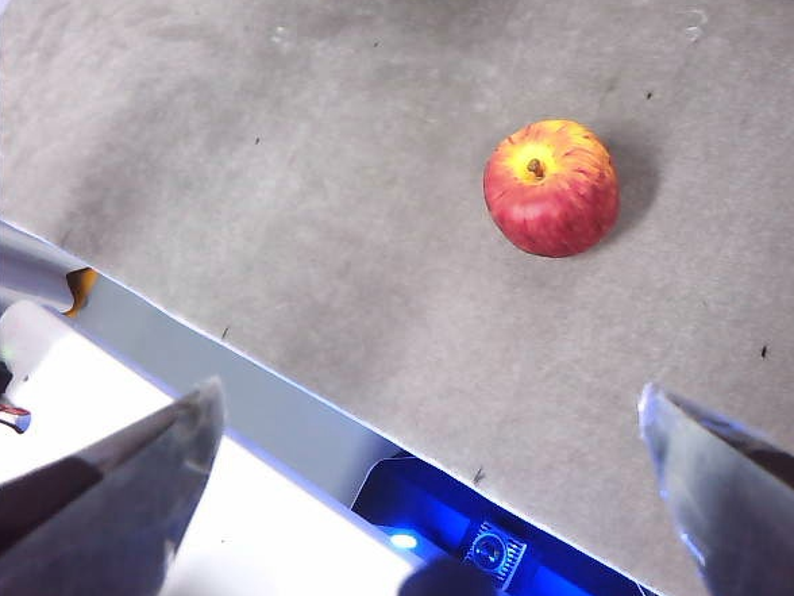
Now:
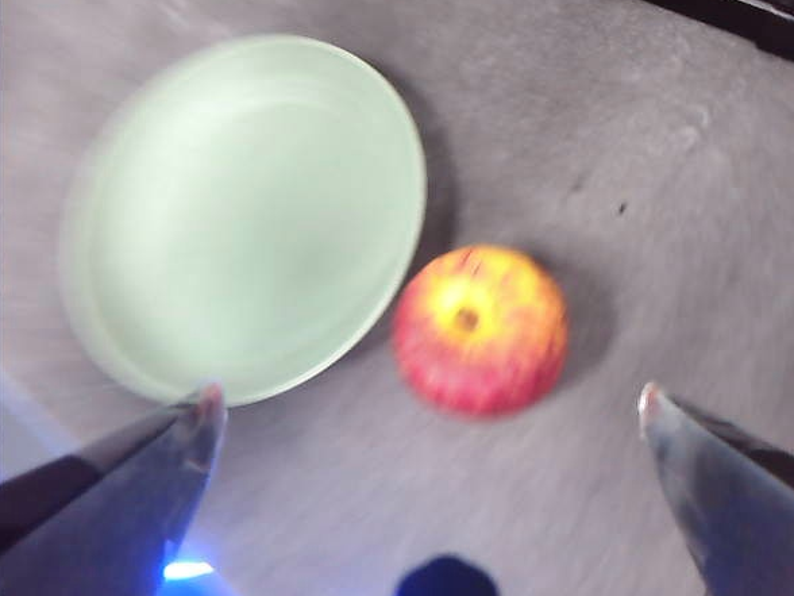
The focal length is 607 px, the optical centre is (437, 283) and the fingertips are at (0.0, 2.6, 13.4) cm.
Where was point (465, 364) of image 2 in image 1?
[538, 197]
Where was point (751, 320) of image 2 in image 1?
[765, 149]
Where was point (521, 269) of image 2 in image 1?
[571, 125]
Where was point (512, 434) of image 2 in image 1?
[589, 272]
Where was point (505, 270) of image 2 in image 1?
[559, 126]
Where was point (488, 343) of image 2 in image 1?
[553, 178]
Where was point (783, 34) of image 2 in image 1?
out of view
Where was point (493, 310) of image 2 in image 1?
[554, 155]
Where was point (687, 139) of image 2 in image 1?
[693, 35]
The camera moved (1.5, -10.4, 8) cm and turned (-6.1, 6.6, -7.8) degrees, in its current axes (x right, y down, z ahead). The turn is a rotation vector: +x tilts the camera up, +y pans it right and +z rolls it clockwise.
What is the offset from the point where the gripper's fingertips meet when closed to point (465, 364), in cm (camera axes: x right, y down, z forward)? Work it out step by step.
Match in image 1: (538, 197)
Lens distortion: small
Without the rotation = (538, 197) rotated by (6.1, -6.6, 7.8) degrees = (484, 142)
Shift in y = 142 - 364 = -222 px
Pixels from centre = 142 - 283 = -141 px
Depth = (focal length * move down - pixels from centre * move ahead) / shift = (607 * (-10.4) - (-141) * 8) / (-222) = (-6312.8 - (-1128)) / (-222) = -5184.8 / (-222) = 23.4 cm
Right of the camera = (x - centre x) * depth / focal length = (465 - 437) * 23.4 / 607 = 1.1 cm
Down from the camera = (y - centre y) * depth / focal length = (364 - 283) * 23.4 / 607 = 3.1 cm
From the fingertips = (right, down, depth) - fingertips = (1.1, 3.1, 23.4) - (0.0, 2.6, 13.4) = (1.1, 0.5, 10.0) cm
Between the fingers? no
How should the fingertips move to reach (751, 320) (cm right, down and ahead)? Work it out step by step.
Match in image 1: (765, 149)
Lens distortion: small
Without the rotation = (765, 149) rotated by (6.1, -6.6, 7.8) degrees = (705, 129)
Shift in y = 129 - 320 = -191 px
Pixels from centre = 129 - 283 = -154 px
Depth = (focal length * move down - pixels from centre * move ahead) / shift = (607 * (-10.4) - (-154) * 8) / (-191) = (-6312.8 - (-1232)) / (-191) = -5080.8 / (-191) = 26.6 cm
Right of the camera ≈ 13.6 cm
Down from the camera ≈ 1.6 cm
From the fingertips = (right, down, depth) - fingertips = (13.6, 1.6, 26.6) - (0.0, 2.6, 13.4) = (13.6, -1.0, 13.2) cm
Between the fingers? no
